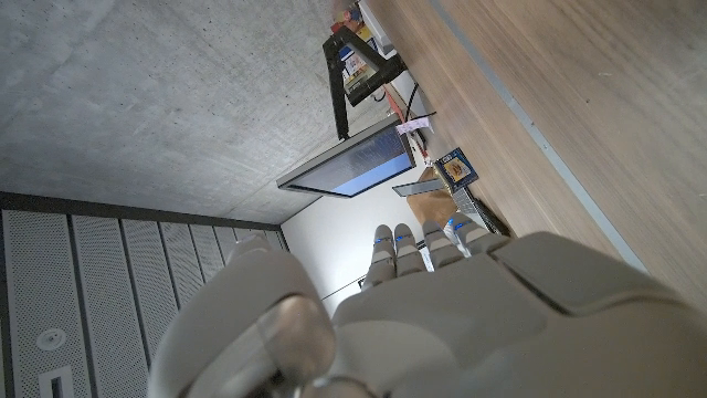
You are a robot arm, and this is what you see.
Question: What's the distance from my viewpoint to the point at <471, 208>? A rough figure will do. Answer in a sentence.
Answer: From the lens, the point at <471, 208> is about 879 mm away.

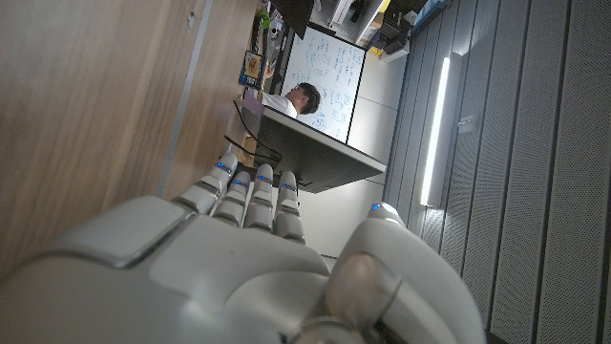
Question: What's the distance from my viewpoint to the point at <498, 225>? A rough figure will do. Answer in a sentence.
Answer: From the lens, the point at <498, 225> is about 1259 mm away.

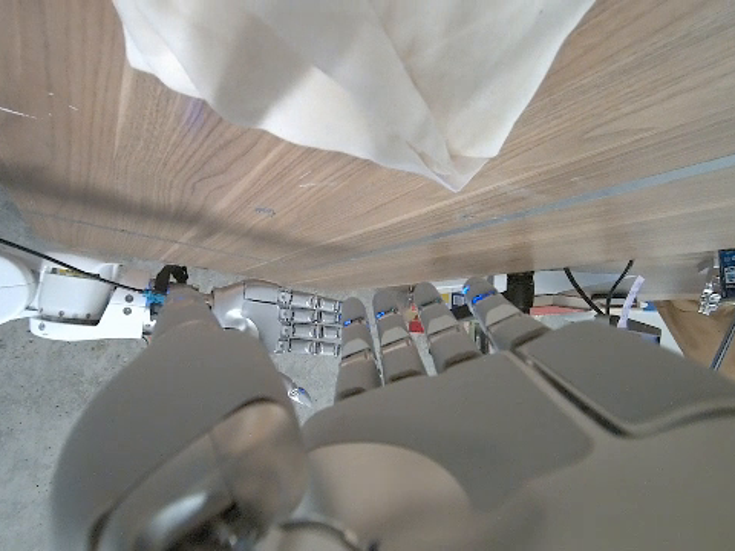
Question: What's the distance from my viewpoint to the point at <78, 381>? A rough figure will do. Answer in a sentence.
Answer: From the lens, the point at <78, 381> is about 623 mm away.

